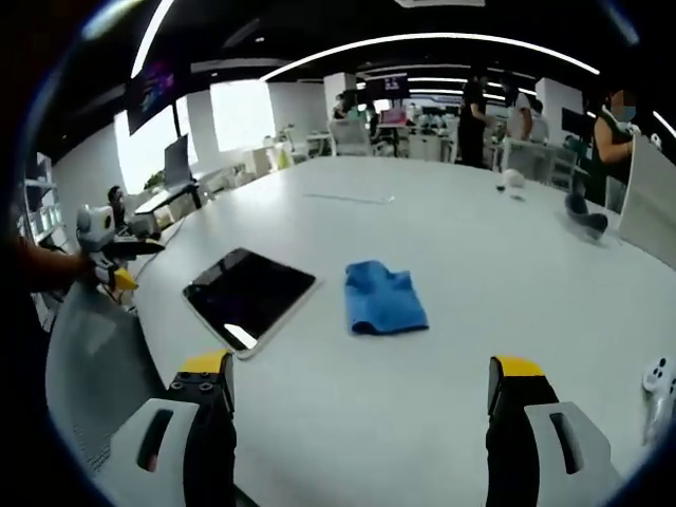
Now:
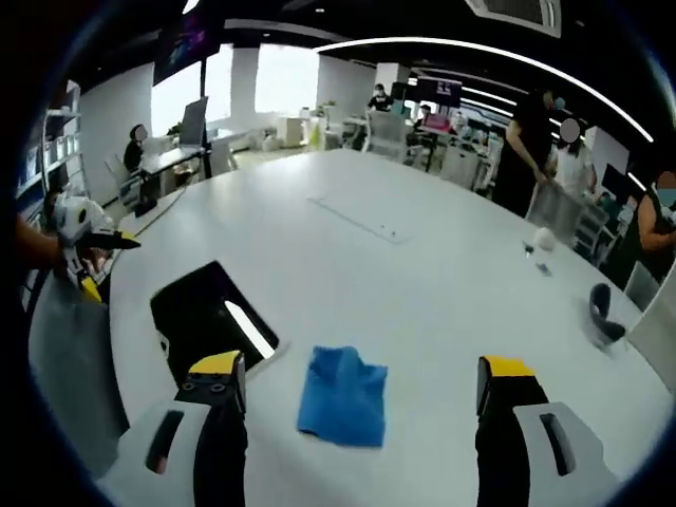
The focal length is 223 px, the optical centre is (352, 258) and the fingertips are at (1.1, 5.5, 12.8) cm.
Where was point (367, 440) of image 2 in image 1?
[413, 323]
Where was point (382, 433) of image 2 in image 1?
[423, 316]
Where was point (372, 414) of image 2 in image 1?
[409, 303]
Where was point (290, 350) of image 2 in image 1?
[325, 283]
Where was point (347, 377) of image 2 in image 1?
[380, 282]
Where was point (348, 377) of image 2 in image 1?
[380, 282]
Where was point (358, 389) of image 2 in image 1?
[391, 288]
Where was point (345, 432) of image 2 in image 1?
[392, 319]
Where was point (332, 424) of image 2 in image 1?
[379, 314]
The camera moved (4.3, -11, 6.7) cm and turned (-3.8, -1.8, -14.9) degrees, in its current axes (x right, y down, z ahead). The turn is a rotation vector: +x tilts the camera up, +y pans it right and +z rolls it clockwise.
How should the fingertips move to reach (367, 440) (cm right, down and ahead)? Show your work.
In image 1: (413, 323)
Lens distortion: too large to triangulate
Depth ≈ 16.8 cm
Right of the camera ≈ 1.4 cm
Down from the camera ≈ 18.3 cm
Offset = (right, down, depth) − fingertips = (1.4, 18.3, 16.8) − (1.1, 5.5, 12.8) = (0.3, 12.8, 4.0) cm
If I closed now, would that point be between the fingertips? no
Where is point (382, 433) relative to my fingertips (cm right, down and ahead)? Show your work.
In image 1: (423, 316)
Lens distortion: too large to triangulate
Depth ≈ 17.6 cm
Right of the camera ≈ 3.1 cm
Down from the camera ≈ 18.0 cm
Offset = (right, down, depth) − fingertips = (3.1, 18.0, 17.6) − (1.1, 5.5, 12.8) = (2.0, 12.5, 4.8) cm
If I closed now, would that point be between the fingertips? no
